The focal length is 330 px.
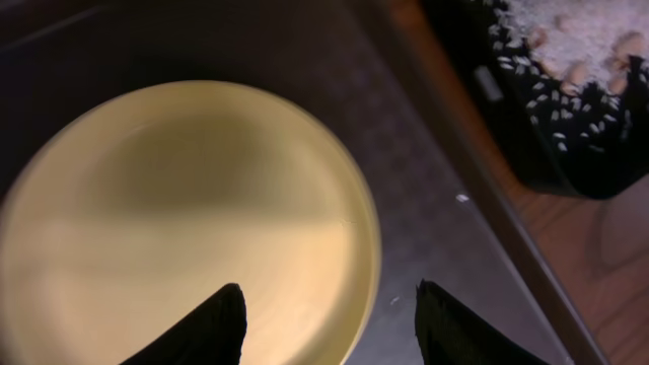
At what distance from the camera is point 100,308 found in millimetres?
175

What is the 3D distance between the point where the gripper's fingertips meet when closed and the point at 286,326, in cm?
11.0

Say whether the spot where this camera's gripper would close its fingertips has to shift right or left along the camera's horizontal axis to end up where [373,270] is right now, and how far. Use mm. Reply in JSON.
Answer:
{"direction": "right", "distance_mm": 29}

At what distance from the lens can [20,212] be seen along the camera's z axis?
174mm

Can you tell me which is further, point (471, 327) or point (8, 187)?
point (8, 187)

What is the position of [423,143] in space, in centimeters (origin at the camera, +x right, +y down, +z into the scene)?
(6.3, -2.6, 21.6)

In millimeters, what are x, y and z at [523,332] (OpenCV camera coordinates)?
(129, 98, 215)

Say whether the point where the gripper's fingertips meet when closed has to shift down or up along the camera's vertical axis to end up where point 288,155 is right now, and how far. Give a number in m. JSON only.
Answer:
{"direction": "up", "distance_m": 0.050}

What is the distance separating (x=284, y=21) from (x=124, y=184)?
0.14 meters

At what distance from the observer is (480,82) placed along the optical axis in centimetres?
20.8

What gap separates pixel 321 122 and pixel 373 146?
1.43 inches

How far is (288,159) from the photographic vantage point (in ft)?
0.65

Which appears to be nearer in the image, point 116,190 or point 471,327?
point 471,327

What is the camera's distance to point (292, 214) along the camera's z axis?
19.7 centimetres

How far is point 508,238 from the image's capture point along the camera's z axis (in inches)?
8.60

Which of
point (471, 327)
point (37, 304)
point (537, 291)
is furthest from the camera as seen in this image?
point (537, 291)

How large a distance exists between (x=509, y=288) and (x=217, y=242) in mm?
189

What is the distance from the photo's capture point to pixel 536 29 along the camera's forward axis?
0.24 m

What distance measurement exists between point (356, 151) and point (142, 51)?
0.14 metres

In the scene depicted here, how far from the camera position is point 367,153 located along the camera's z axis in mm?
209

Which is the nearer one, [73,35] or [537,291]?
[73,35]

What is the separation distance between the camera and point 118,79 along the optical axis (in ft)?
0.62

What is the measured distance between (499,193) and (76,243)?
25.6 centimetres

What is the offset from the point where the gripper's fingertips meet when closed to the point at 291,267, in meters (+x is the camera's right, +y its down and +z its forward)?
(-0.020, 0.016, 0.099)

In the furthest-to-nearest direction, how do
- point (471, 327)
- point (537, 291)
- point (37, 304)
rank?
point (537, 291) → point (37, 304) → point (471, 327)

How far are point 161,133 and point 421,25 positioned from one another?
0.592 ft

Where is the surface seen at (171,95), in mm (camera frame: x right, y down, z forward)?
(-89, -50, 188)
